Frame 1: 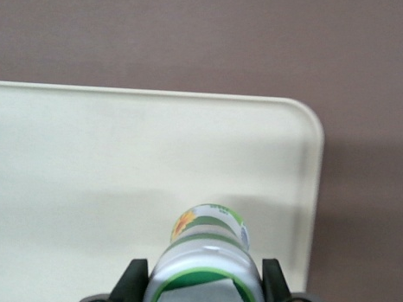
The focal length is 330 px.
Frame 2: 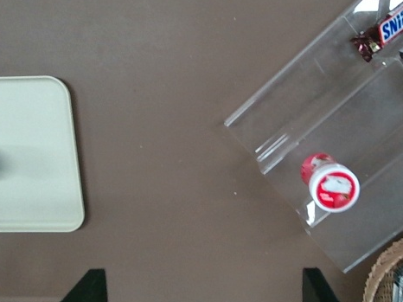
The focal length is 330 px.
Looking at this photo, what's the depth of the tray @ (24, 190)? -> 23.6 in
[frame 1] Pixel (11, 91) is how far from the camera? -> 11.6 in
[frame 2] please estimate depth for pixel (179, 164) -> 22.0 in
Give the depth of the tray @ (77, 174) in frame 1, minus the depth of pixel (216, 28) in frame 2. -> -8.2 in
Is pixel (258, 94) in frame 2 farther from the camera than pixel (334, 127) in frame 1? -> yes
